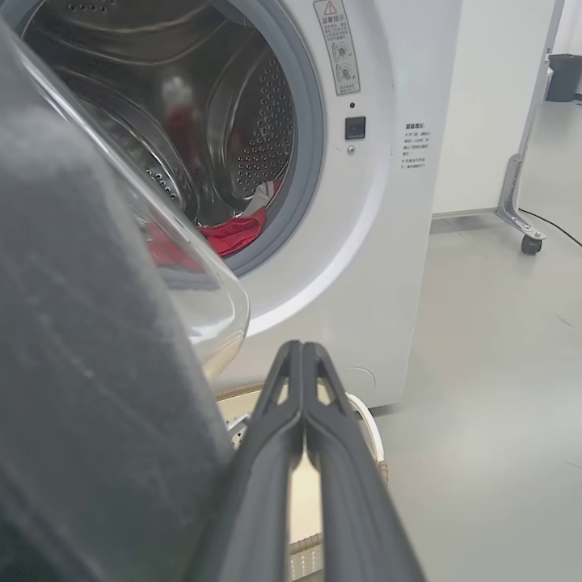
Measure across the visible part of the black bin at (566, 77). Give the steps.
True span ≈ 24.2 cm
Edge pixels: (564, 101), (569, 54)
Span in pixels = √((569 − 564)² + (101 − 54)²) = 47 px
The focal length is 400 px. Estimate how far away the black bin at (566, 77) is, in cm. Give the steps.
Distance from the camera = focal length × true span ÷ span in pixels = 400 × 24.2 ÷ 47 = 206.0 cm
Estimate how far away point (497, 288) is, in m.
0.983
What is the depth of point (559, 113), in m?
2.116
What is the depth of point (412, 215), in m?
0.421
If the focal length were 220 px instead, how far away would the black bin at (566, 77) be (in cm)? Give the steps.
Distance from the camera = focal length × true span ÷ span in pixels = 220 × 24.2 ÷ 47 = 113.3 cm
